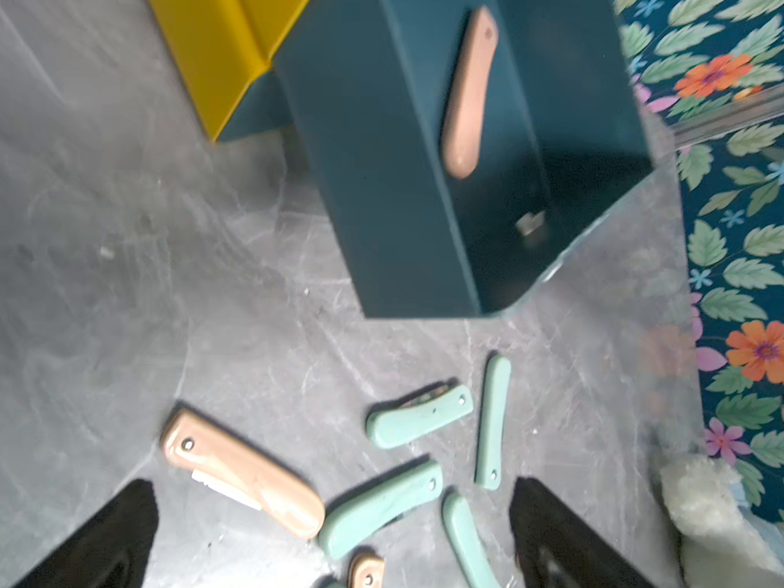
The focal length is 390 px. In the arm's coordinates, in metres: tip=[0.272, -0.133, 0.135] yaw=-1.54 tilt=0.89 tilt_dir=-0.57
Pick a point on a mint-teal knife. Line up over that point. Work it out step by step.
Mint-teal knife: pixel (396, 426)
Spot straight below the gripper: (208, 437)
Offset right in the picture ≈ 0.121 m
Offset up in the picture ≈ -0.004 m
Picture right, in the arm's axes = (cos(yaw), sin(yaw)) = (cos(-1.54), sin(-1.54)) = (0.031, -1.000)
Picture up, in the arm's axes = (-sin(yaw), cos(yaw)) = (1.000, 0.031)
Move = offset right * picture right + offset up * picture up = 0.121 * (0.031, -1.000) + (-0.004) * (1.000, 0.031) = (0.000, -0.121) m
Goal = tip + move = (0.272, -0.133) + (0.000, -0.121) = (0.272, -0.254) m
Distance to move = sqrt(0.000^2 + (-0.121)^2) = 0.121 m
Lined up to begin with (within 0.02 m)? 0.121 >= 0.02, so no
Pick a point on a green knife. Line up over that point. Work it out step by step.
Green knife: pixel (415, 486)
Spot straight below the gripper: (208, 437)
Offset right in the picture ≈ 0.137 m
Offset up in the picture ≈ -0.040 m
Picture right, in the arm's axes = (cos(yaw), sin(yaw)) = (cos(-1.54), sin(-1.54)) = (0.031, -1.000)
Picture up, in the arm's axes = (-sin(yaw), cos(yaw)) = (1.000, 0.031)
Move = offset right * picture right + offset up * picture up = 0.137 * (0.031, -1.000) + (-0.040) * (1.000, 0.031) = (-0.036, -0.138) m
Goal = tip + move = (0.272, -0.133) + (-0.036, -0.138) = (0.236, -0.271) m
Distance to move = sqrt((-0.036)^2 + (-0.138)^2) = 0.143 m
Lined up to begin with (within 0.02 m)? 0.143 >= 0.02, so no
